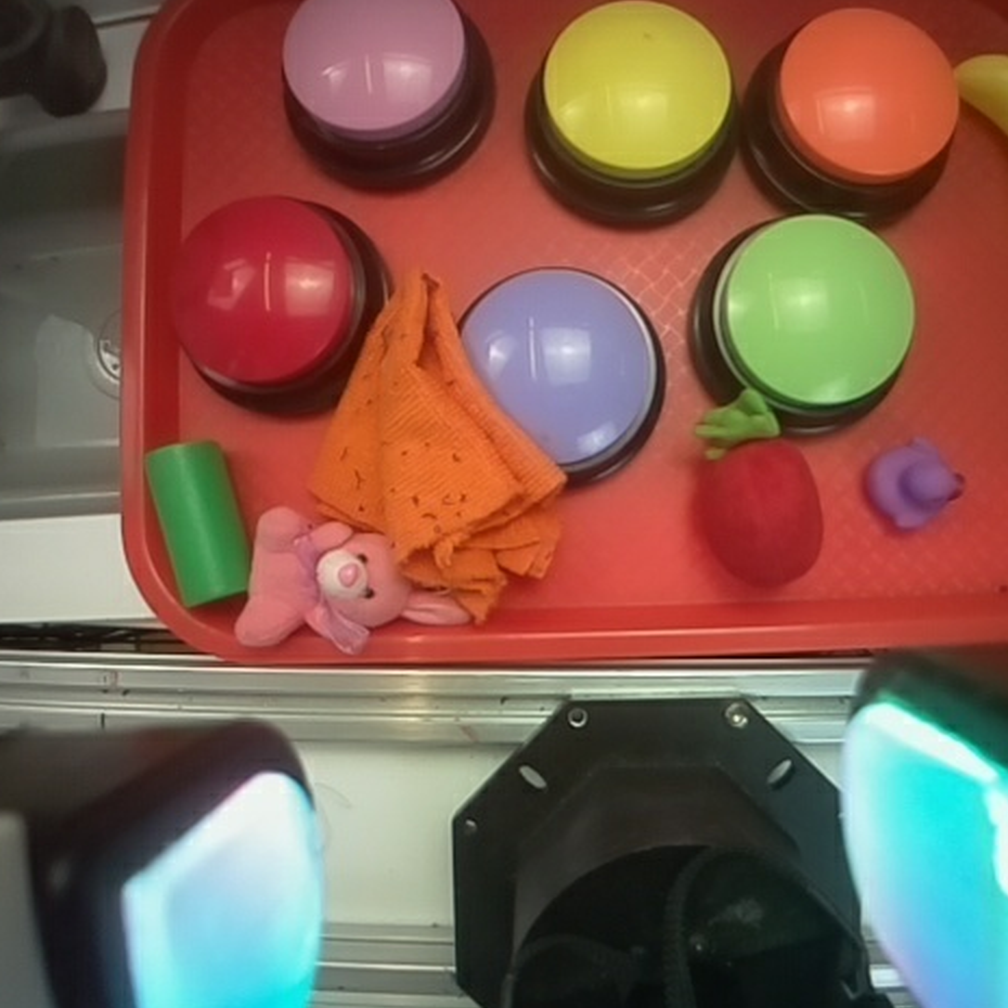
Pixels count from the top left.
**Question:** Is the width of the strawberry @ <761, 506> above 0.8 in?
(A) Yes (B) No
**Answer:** (A) Yes

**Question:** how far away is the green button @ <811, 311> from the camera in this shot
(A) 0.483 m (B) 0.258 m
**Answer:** (B) 0.258 m

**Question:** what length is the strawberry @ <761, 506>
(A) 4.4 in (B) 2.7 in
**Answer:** (B) 2.7 in

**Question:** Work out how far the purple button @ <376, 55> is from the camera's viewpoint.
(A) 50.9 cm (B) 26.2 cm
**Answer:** (B) 26.2 cm

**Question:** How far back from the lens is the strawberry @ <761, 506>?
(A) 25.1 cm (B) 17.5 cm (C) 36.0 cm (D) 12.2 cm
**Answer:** (A) 25.1 cm

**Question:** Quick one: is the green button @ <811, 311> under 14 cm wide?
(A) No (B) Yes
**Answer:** (B) Yes

